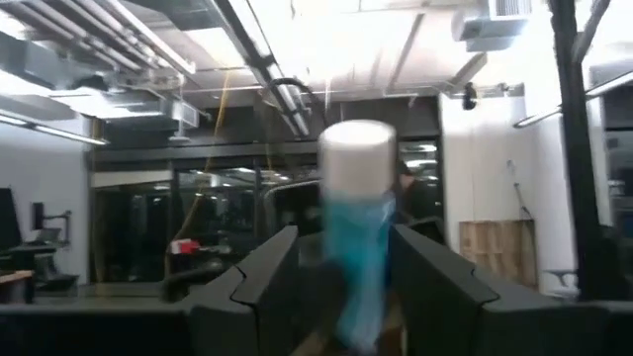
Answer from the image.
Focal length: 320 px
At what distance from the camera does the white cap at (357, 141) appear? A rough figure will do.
~10 cm

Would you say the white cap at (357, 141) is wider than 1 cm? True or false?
true

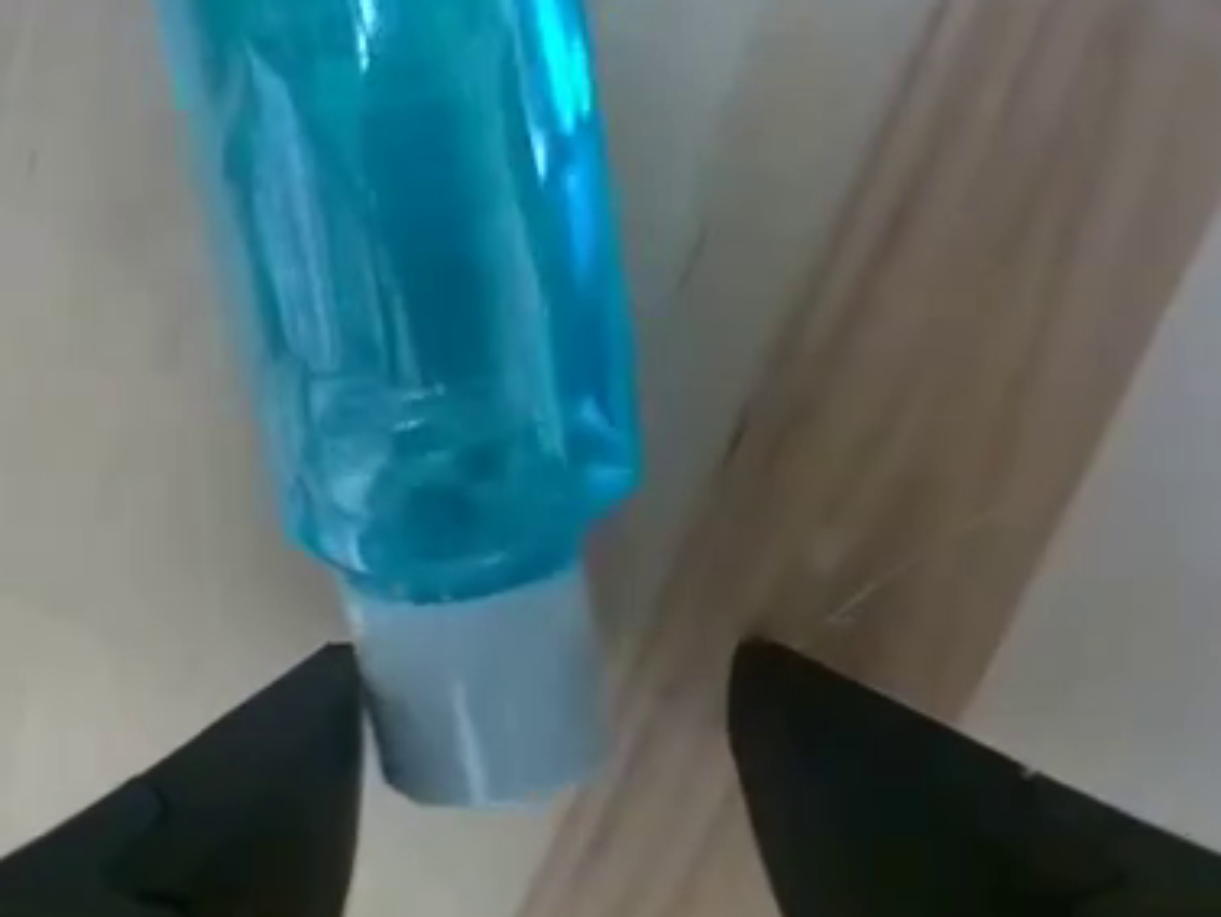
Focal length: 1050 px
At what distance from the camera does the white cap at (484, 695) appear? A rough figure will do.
~9 cm

